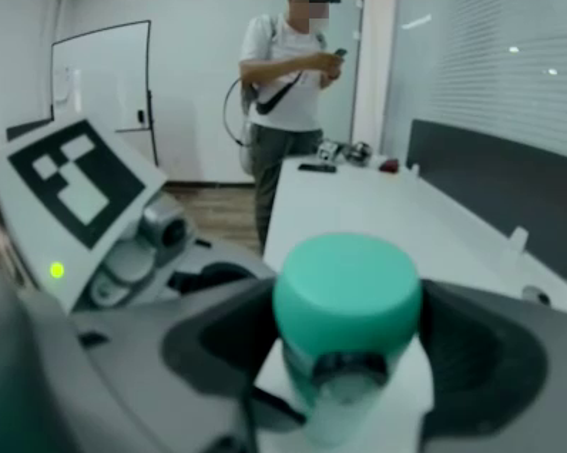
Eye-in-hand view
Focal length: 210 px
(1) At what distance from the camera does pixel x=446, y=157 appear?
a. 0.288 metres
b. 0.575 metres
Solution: b
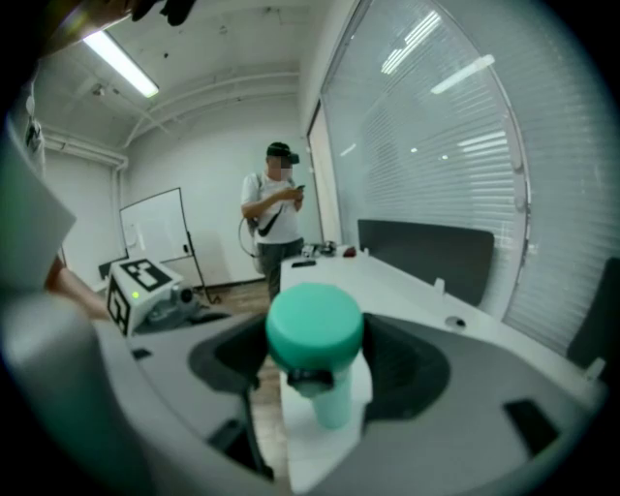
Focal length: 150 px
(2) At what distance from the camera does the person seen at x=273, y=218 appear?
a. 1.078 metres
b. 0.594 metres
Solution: a
